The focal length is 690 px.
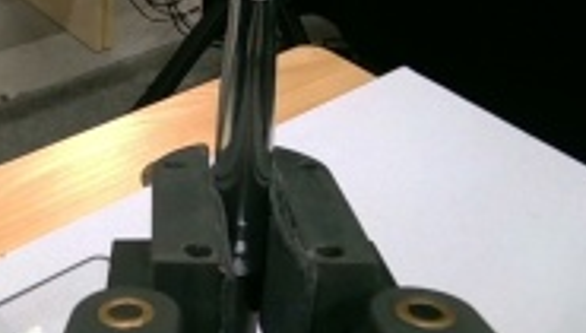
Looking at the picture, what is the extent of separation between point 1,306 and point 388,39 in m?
1.345

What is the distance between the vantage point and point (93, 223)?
0.415 meters

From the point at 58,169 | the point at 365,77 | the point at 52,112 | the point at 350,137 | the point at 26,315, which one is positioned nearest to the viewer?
the point at 26,315

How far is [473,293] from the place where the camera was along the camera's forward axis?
43.5cm

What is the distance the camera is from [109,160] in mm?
497

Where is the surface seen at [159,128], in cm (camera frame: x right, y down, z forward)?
(-10.6, -3.0, 53.9)

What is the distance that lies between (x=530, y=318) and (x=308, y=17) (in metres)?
1.381

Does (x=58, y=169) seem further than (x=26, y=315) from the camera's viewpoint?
Yes

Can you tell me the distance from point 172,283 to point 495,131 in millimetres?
534

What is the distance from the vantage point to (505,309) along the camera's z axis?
430mm

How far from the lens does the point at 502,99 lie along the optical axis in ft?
4.699

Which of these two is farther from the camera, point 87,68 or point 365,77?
point 87,68

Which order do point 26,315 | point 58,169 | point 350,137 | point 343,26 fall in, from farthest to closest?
1. point 343,26
2. point 350,137
3. point 58,169
4. point 26,315

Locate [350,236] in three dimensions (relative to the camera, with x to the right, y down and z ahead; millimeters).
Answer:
(7, 8, 87)

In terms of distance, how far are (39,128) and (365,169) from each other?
44.49 inches

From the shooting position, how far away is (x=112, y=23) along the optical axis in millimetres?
1734

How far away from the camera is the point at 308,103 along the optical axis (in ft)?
1.997

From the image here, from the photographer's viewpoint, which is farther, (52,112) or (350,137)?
(52,112)

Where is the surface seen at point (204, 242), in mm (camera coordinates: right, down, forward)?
(-11, 9, 83)

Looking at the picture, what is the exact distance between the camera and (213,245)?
0.083m

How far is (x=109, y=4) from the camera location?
1691 millimetres

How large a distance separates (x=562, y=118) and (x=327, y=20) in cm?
61.5

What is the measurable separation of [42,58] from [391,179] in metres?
1.393
